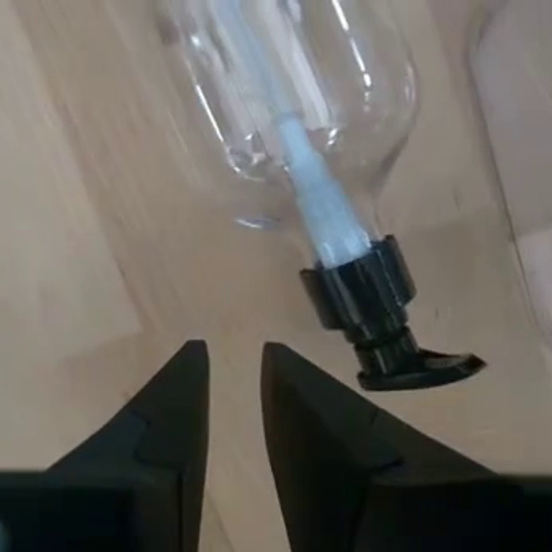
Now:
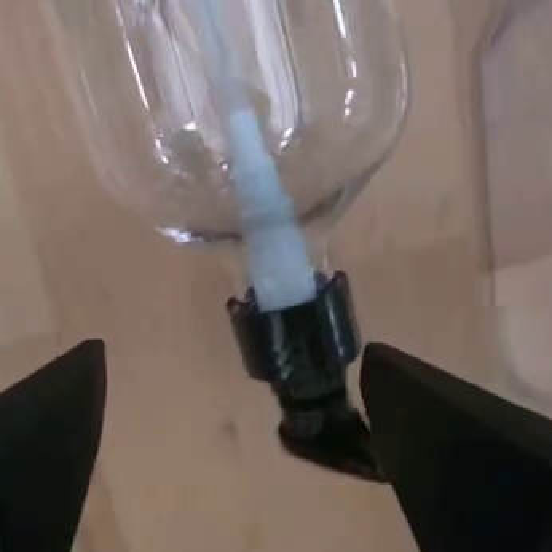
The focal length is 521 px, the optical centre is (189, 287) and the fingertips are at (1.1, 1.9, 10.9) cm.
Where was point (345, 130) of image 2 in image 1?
[369, 121]
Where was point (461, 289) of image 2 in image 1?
[490, 258]
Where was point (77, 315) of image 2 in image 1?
[159, 316]
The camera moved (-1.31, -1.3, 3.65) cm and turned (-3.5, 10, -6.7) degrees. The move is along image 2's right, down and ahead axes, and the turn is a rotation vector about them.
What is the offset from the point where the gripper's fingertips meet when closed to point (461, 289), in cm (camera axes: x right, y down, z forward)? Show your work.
In image 1: (490, 258)
Lens distortion: small
Without the rotation = (490, 258) rotated by (3.5, -10, 6.7) degrees = (383, 257)
Shift in x = 383 - 461 = -78 px
Pixels from centre = 383 - 189 = 194 px
Depth = (focal length * move right - pixels from centre * move ahead) / shift = (521 * (-1.31) - 194 * 3.65) / (-78) = (-682.51 - 708.1) / (-78) = -1390.61 / (-78) = 17.8 cm
Right of the camera = (x - centre x) * depth / focal length = (461 - 189) * 17.8 / 521 = 9.3 cm
Down from the camera = (y - centre y) * depth / focal length = (289 - 287) * 17.8 / 521 = 0.1 cm
Offset = (right, down, depth) - fingertips = (9.3, 0.1, 17.8) - (1.1, 1.9, 10.9) = (8.2, -1.8, 6.9) cm
Between the fingers? no
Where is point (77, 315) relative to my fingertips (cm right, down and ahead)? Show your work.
In image 1: (159, 316)
Lens distortion: small
Without the rotation = (159, 316) rotated by (3.5, -10, 6.7) degrees = (65, 275)
Shift in y = 275 - 315 = -40 px
Pixels from centre = 275 - 287 = -12 px
Depth = (focal length * move down - pixels from centre * move ahead) / shift = (521 * (-1.3) - (-12) * 3.65) / (-40) = (-677.3 - (-43.8)) / (-40) = -633.5 / (-40) = 15.8 cm
Right of the camera = (x - centre x) * depth / focal length = (77 - 189) * 15.8 / 521 = -3.4 cm
Down from the camera = (y - centre y) * depth / focal length = (315 - 287) * 15.8 / 521 = 0.8 cm
Offset = (right, down, depth) - fingertips = (-3.4, 0.8, 15.8) - (1.1, 1.9, 10.9) = (-4.5, -1.1, 4.9) cm
Between the fingers? no
